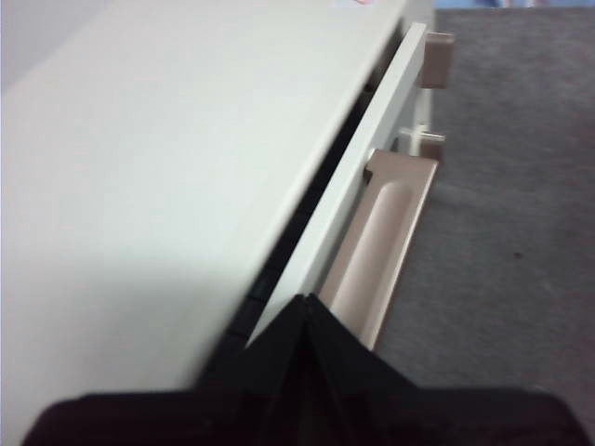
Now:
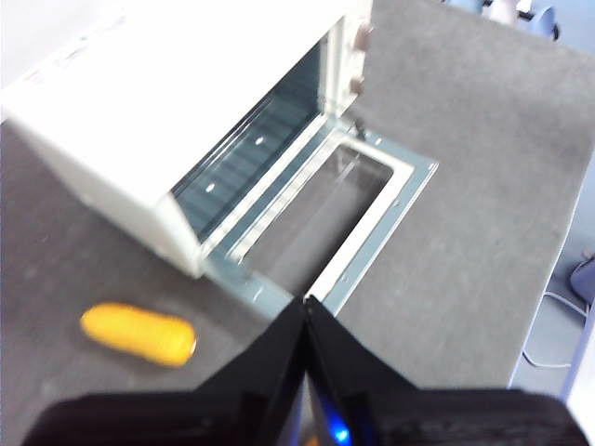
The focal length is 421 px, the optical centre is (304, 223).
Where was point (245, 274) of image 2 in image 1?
out of view
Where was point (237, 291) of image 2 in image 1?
out of view
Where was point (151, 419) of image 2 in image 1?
on the gripper
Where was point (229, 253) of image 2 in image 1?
out of view
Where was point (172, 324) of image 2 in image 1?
out of view
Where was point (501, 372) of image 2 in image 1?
out of view
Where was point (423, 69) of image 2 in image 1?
[506, 98]
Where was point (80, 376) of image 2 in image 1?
out of view
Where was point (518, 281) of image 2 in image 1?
out of view
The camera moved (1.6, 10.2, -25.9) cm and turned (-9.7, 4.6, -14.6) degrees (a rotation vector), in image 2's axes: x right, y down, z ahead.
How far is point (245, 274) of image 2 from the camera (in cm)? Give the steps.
Match in image 1: out of view, so can't triangulate
Depth ≈ 48.9 cm
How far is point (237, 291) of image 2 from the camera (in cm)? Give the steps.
Match in image 1: out of view, so can't triangulate
Depth ≈ 48.0 cm
